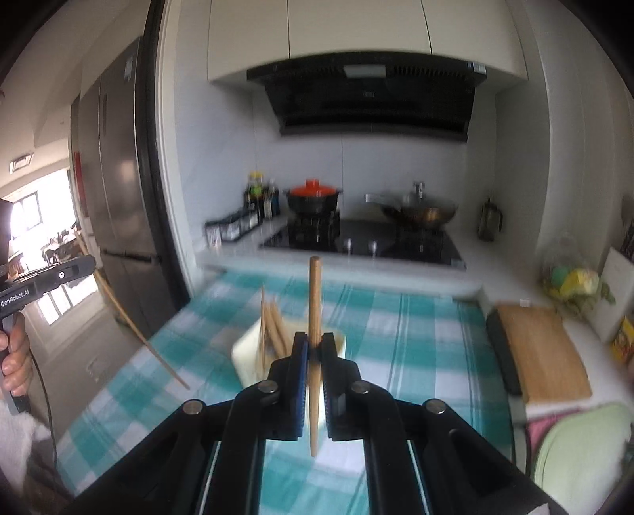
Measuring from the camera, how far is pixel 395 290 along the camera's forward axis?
69.9cm

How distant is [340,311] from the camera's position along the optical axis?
2.090ft

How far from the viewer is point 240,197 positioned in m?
1.15

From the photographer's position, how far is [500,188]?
2.653 ft

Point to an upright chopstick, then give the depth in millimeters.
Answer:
(315, 293), 130 millimeters

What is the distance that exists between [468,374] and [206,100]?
1.26m

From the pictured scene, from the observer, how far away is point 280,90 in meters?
0.83

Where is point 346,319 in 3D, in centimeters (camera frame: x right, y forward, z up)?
(8.7, 61.1, -11.6)

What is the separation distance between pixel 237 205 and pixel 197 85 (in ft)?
2.04

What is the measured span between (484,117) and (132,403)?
63.77 inches

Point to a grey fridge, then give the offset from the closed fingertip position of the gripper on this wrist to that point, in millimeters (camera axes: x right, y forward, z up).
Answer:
[119,190], offset (-899, 691, 423)

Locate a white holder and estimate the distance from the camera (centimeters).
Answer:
[244,355], 38.1 centimeters

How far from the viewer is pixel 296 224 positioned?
1000 millimetres

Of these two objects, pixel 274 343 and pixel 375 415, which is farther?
pixel 274 343

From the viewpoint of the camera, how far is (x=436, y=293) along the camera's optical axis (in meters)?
0.66

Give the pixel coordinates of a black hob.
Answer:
(365,240)

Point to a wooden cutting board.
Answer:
(543,349)

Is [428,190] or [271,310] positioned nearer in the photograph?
[271,310]

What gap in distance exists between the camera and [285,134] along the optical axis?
1035 millimetres

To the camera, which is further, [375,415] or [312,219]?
[312,219]

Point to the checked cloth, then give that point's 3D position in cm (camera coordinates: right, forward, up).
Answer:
(416,337), at (24.8, 53.1, -15.2)

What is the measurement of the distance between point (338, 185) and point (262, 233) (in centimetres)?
45.6

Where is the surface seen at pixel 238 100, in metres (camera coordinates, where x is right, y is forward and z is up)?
(-0.366, 0.942, 0.855)
